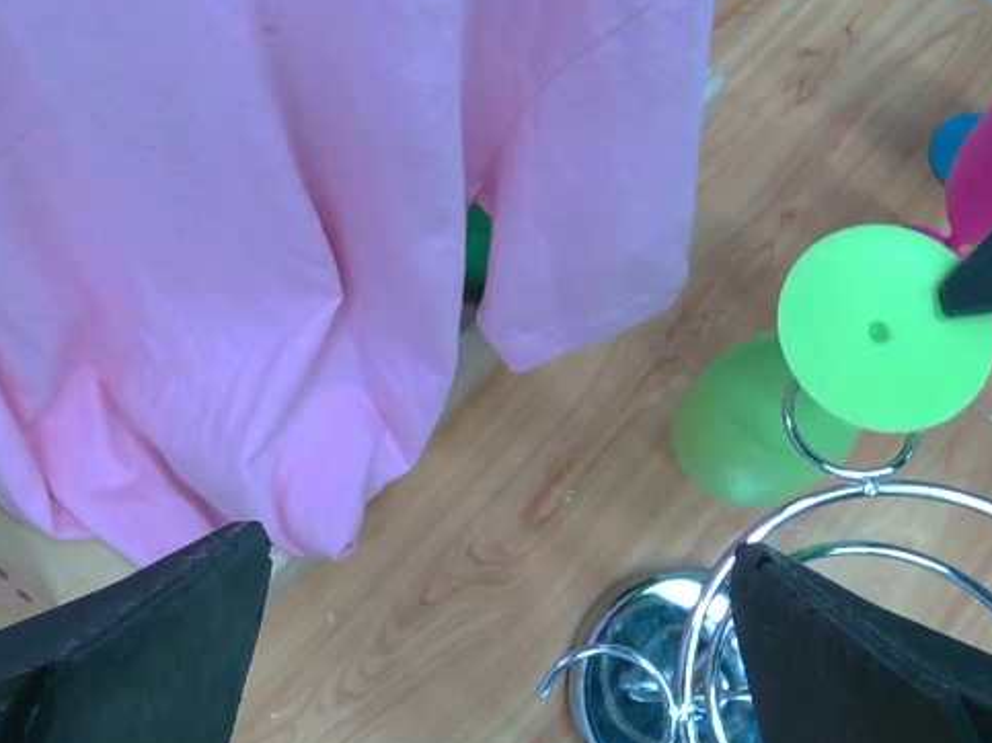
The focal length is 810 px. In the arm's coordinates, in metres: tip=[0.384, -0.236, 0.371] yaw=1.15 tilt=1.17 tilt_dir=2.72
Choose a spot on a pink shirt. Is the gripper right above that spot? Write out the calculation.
Pink shirt: at (148, 193)
Where the gripper would land: (501, 651)
Gap right in the picture: about -0.146 m
Gap up in the picture: about 0.164 m
Picture right, in the arm's axes = (cos(yaw), sin(yaw)) = (cos(1.15), sin(1.15)) = (0.408, 0.913)
Picture up, in the arm's axes = (-sin(yaw), cos(yaw)) = (-0.913, 0.408)
Move = gap right * picture right + gap up * picture up = -0.146 * (0.408, 0.913) + 0.164 * (-0.913, 0.408) = (-0.209, -0.066) m
New position = tip + move = (0.384, -0.236) + (-0.209, -0.066) = (0.175, -0.302) m
Length of the move = sqrt((-0.209)^2 + (-0.066)^2) = 0.219 m
Lined up (within 0.02 m)? 0.219 >= 0.02, so no
